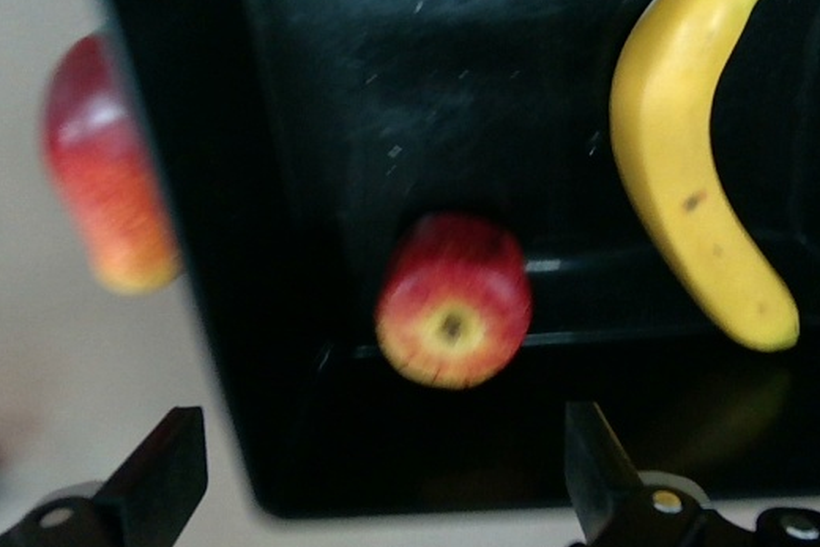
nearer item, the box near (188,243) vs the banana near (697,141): the box
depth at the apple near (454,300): 25 cm
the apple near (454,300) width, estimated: 6 cm
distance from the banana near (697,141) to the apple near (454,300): 12 cm
